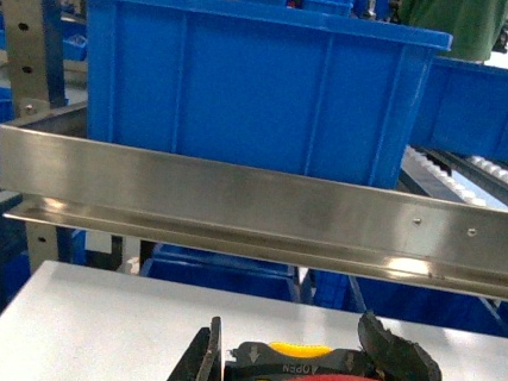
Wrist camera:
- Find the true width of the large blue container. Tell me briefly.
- Maybe 0.150 meters.
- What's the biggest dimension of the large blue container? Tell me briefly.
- Probably 0.326 meters.
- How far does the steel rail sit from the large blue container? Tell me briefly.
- About 0.124 meters, straight-line.
